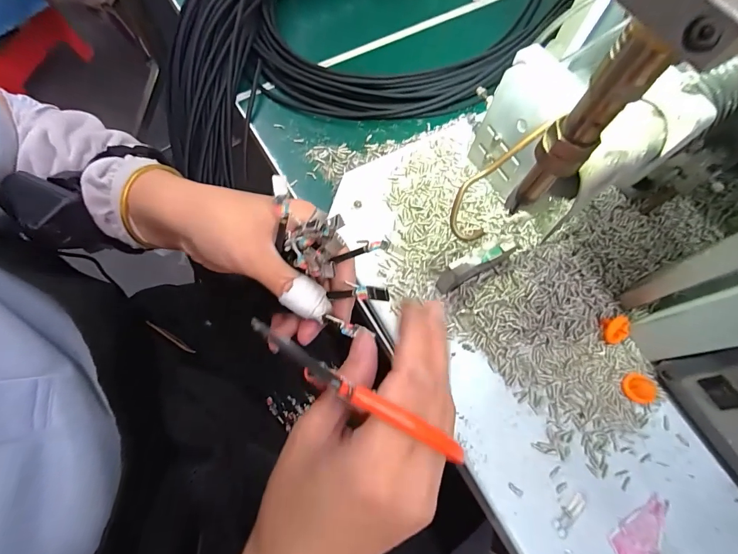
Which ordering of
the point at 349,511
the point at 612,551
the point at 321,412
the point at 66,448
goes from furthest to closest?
the point at 612,551, the point at 66,448, the point at 321,412, the point at 349,511

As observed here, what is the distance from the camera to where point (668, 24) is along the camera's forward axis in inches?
3.62

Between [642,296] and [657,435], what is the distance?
91mm

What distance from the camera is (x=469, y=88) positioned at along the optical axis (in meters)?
0.350

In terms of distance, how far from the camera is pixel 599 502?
0.230 meters

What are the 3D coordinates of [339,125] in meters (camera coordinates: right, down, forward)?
(-0.026, -0.137, 0.338)

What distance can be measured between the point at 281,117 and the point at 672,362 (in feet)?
1.155

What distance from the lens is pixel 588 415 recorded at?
24.7 centimetres

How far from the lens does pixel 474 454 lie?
0.235 meters

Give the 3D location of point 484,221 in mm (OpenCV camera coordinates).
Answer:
(89, -43, 290)

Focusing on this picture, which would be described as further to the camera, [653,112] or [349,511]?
[653,112]

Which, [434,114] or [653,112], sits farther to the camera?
[434,114]

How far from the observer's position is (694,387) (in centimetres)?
23.8

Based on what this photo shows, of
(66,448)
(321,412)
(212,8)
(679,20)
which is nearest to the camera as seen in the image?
(679,20)

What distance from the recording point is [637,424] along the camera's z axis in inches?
9.74

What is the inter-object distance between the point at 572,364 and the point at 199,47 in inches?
15.18

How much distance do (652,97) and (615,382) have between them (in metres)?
0.180

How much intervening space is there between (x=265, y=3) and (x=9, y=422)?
371 millimetres

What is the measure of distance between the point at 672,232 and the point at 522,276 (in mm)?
140

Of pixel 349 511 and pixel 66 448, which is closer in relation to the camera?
pixel 349 511

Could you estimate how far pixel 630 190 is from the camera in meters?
0.294

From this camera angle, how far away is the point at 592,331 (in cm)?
26.5

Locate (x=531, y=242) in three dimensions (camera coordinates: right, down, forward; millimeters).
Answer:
(122, -26, 282)
